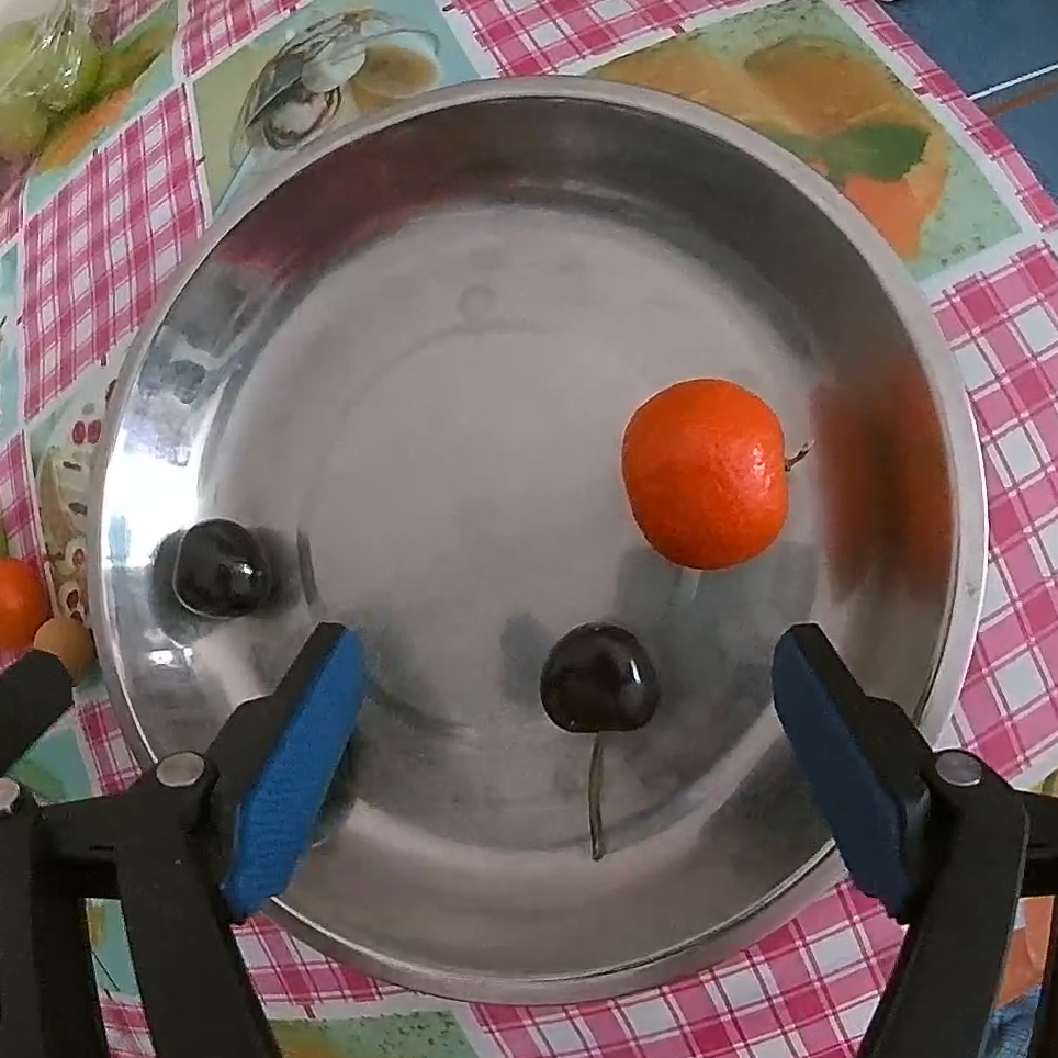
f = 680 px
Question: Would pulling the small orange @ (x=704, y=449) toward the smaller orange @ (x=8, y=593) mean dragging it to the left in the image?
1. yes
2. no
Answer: 1

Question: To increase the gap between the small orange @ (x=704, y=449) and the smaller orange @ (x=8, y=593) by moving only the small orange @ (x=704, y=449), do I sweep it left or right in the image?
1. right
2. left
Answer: 1

